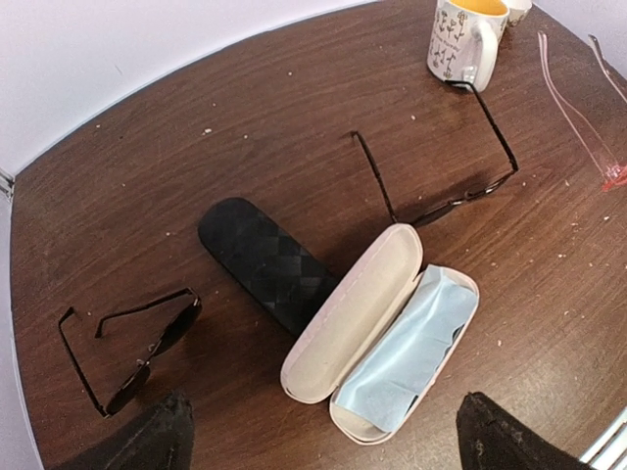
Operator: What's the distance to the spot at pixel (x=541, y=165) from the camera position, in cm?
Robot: 32.9 cm
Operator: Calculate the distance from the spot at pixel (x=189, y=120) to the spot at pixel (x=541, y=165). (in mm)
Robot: 447 mm
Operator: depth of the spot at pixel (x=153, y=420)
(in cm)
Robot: 7.1 cm
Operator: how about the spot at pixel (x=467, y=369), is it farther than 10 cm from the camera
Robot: Yep
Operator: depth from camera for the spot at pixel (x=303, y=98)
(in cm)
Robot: 38.8 cm
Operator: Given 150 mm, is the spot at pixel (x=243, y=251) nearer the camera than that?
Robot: Nope
